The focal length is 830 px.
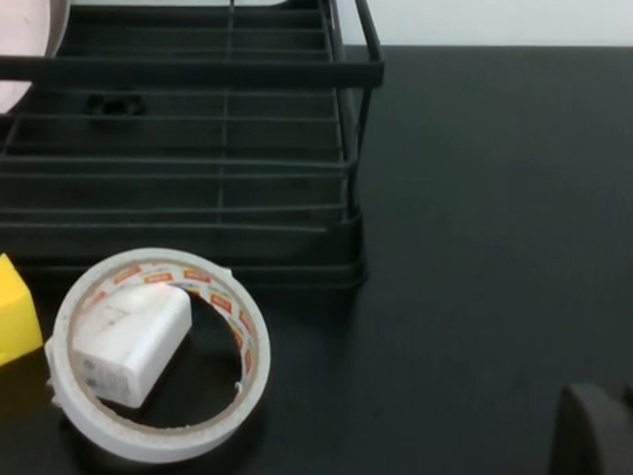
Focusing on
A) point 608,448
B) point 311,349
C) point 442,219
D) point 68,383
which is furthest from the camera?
point 442,219

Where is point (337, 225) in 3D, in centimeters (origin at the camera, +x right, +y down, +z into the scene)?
(1.2, -0.7, 45.6)

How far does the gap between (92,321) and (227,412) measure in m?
0.08

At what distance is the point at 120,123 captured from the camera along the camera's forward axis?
0.54 meters

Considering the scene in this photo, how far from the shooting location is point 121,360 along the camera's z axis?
36.5cm

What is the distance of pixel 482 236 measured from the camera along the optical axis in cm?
49.2

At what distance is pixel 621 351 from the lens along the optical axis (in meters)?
0.43

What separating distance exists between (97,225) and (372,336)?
16.0 centimetres

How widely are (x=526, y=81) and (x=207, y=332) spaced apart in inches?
13.41

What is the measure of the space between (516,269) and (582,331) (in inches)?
2.00

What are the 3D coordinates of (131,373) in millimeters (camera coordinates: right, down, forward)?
(-81, 60, 364)

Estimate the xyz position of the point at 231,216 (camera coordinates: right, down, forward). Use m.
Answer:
(-0.049, -0.012, 0.481)

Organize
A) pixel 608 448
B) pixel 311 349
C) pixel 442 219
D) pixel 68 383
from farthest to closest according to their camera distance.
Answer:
pixel 442 219
pixel 311 349
pixel 68 383
pixel 608 448

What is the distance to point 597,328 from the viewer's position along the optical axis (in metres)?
0.45

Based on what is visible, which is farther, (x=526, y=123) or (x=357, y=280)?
(x=526, y=123)

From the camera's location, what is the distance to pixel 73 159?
1.616 feet

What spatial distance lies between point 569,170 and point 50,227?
0.33 metres

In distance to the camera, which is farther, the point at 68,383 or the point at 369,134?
the point at 369,134

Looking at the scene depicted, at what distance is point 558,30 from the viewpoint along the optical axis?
70.5 centimetres

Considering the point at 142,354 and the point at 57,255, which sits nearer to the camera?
the point at 142,354

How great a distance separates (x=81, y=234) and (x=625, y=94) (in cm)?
40.8

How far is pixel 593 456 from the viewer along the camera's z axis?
0.10m

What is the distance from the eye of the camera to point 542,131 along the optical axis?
0.58 meters
